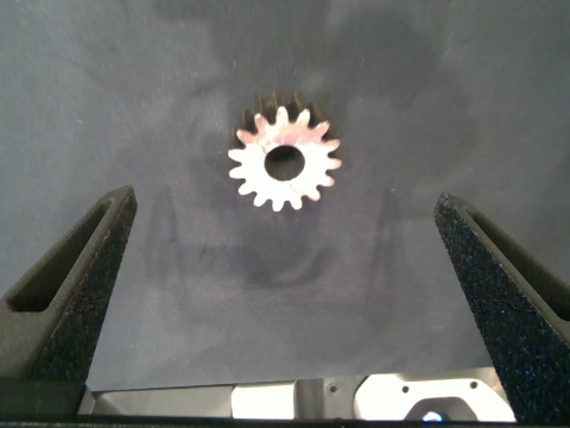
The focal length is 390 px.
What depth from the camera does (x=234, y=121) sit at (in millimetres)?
156

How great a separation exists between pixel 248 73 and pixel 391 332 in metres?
0.17

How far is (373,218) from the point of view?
7.46 inches

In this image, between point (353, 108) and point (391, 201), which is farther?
point (391, 201)

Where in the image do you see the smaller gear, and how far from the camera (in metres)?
[284,162], 0.150 metres

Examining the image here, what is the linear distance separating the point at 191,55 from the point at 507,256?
12.1 centimetres

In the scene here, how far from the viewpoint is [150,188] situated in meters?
0.17

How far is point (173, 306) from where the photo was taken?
211mm

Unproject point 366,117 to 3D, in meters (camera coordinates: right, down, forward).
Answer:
(0.033, -0.040, 0.161)

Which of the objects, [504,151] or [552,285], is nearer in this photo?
[552,285]

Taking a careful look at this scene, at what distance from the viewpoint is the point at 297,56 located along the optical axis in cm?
14.5

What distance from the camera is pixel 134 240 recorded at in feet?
0.60

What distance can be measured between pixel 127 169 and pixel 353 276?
12.6cm

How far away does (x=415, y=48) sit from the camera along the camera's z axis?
0.15 meters

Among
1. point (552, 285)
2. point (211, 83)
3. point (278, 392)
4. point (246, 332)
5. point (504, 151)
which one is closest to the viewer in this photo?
point (552, 285)

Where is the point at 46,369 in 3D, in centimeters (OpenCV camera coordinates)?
(-4.4, 2.8, 6.7)

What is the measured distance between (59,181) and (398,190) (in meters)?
0.15

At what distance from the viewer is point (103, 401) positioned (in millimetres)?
309
